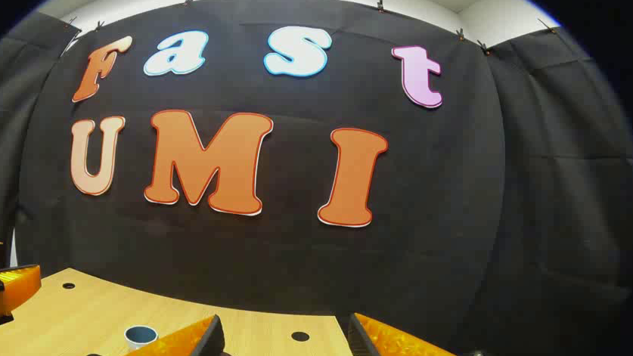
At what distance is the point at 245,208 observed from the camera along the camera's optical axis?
1.833ft

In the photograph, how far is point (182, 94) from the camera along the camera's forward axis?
1.664 feet

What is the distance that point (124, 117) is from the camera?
0.47 meters

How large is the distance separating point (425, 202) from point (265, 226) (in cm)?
47.0

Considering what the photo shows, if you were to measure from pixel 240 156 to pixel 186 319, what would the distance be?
1.741 feet

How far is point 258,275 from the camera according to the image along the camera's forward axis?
58.2cm

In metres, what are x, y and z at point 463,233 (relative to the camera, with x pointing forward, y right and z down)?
(0.627, 0.515, 0.172)

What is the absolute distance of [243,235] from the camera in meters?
0.57

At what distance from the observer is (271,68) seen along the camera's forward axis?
0.54 m

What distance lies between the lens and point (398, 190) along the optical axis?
62.0 cm

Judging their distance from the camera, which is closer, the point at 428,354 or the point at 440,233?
the point at 428,354

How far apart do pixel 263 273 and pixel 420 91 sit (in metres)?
0.80

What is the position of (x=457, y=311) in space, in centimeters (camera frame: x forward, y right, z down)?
(63.4, 62.9, 55.5)

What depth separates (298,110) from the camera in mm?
567

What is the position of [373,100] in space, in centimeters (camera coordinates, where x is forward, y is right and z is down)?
(59.7, 16.9, -26.0)

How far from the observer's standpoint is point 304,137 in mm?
575

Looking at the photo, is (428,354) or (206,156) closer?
(428,354)

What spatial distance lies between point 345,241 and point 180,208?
47.2 centimetres

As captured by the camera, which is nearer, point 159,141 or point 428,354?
point 428,354

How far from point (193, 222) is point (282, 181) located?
0.27 m

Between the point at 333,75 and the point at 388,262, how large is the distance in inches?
25.07
